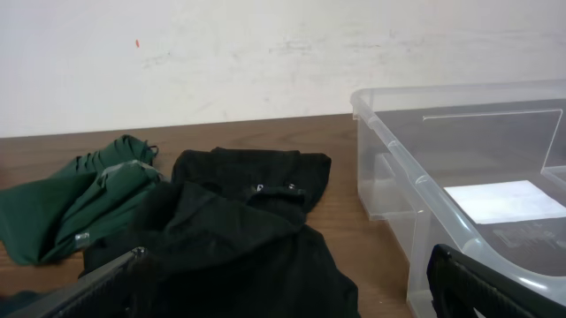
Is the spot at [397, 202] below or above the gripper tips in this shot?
above
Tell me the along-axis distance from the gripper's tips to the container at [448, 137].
0.280 m
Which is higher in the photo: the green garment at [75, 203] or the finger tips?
the green garment at [75, 203]
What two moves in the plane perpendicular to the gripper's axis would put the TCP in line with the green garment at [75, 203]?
left: 0.230 m; down: 0.108 m
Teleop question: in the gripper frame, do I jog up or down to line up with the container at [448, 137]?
down
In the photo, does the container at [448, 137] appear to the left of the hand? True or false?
false
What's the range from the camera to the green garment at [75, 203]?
0.312 m
